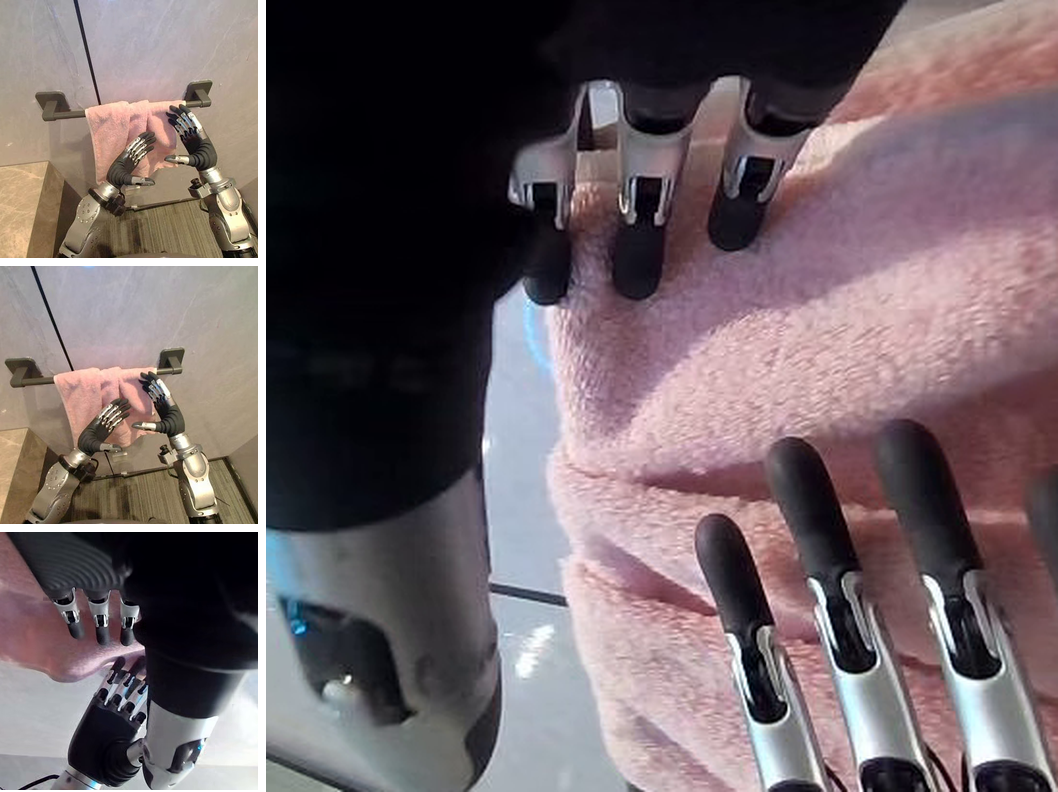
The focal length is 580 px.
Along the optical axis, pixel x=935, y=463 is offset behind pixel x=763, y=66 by 0.07 m.
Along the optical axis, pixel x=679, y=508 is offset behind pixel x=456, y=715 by 0.10 m.
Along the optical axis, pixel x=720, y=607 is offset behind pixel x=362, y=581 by 0.10 m.
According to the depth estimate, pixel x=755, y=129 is 0.12 m from the camera.
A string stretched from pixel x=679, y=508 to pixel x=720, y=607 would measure 0.03 m.
